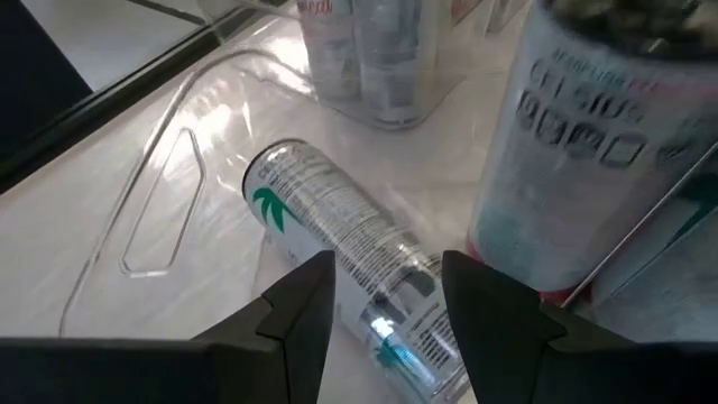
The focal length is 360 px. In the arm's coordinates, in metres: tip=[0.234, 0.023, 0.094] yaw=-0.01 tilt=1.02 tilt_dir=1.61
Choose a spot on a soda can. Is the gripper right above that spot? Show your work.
Soda can: at (340, 65)
Where the gripper would land: (397, 326)
Error right in the image: about -0.032 m
Error up in the image: about 0.216 m
Image right, in the arm's axes = (cos(yaw), sin(yaw)) = (cos(-0.01), sin(-0.01)) = (1.000, -0.010)
Image up, in the arm's axes = (-sin(yaw), cos(yaw)) = (0.010, 1.000)
Move = error right * image right + error up * image up = -0.032 * (1.000, -0.010) + 0.216 * (0.010, 1.000) = (-0.030, 0.216) m
Goal = tip + move = (0.234, 0.023) + (-0.030, 0.216) = (0.204, 0.239) m
Distance to move = sqrt((-0.030)^2 + 0.216^2) = 0.218 m
Lined up (within 0.02 m)? 0.218 >= 0.02, so no
